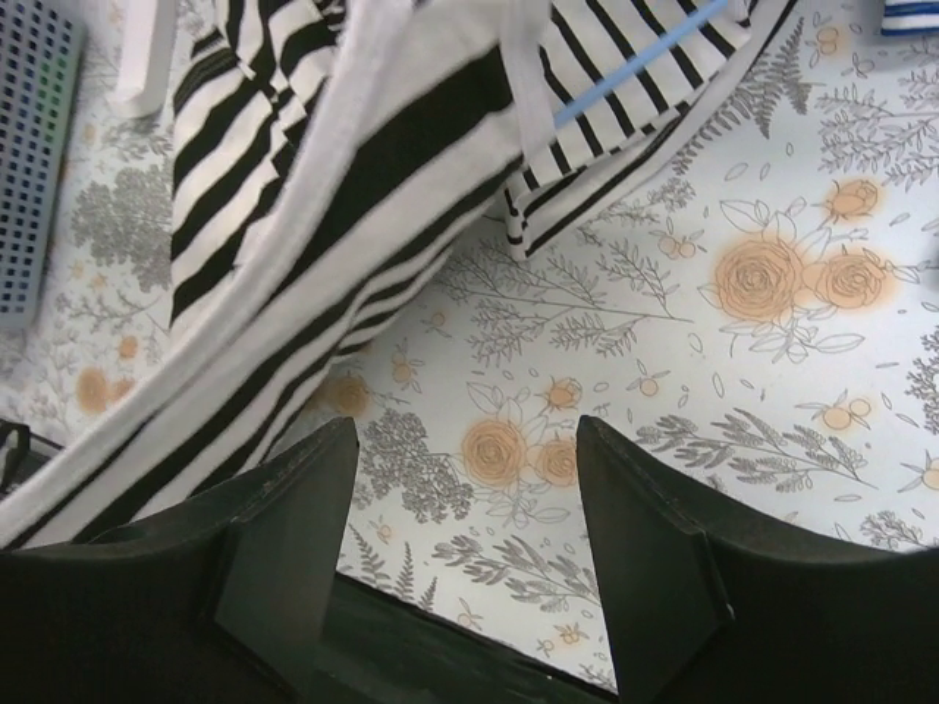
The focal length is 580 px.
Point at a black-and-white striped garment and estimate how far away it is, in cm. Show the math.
Position in the image: (539, 211)
Edges: (508, 230), (764, 44)
Apparent size = √((764 − 508)² + (230 − 44)²) = 316 px
True size ≈ 16.0 cm
Depth = focal length × true size / apparent size = 580 × 16.0 / 316 = 29.4 cm
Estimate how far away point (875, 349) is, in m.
0.27
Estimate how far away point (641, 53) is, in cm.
28.0
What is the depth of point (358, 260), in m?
0.17
